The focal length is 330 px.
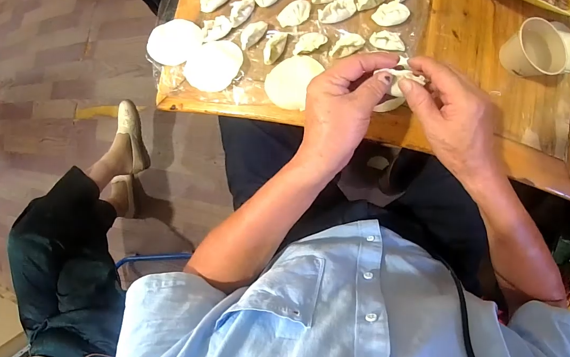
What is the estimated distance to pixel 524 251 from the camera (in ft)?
0.955

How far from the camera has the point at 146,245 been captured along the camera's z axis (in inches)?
49.82

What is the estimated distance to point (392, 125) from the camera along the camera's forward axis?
40.7 centimetres

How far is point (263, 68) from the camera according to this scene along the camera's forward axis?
1.419 ft

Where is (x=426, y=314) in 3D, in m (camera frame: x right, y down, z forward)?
(0.127, 0.118, 0.255)

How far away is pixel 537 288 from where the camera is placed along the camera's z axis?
283 millimetres

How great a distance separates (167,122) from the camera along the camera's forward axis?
1173 mm

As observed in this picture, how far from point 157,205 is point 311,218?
0.910 metres

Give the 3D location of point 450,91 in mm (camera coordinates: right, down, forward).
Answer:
(150, -87, 269)

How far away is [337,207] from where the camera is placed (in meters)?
0.519

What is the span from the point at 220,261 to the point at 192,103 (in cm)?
23.2

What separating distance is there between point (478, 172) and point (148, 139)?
1204 millimetres

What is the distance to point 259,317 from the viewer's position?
0.261 meters

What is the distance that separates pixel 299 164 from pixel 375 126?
5.88 inches

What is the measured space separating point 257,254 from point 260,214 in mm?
59

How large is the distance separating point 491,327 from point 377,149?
0.858m

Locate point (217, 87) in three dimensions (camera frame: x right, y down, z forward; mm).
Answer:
(-91, -126, 430)

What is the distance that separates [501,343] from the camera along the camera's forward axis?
20.9 centimetres
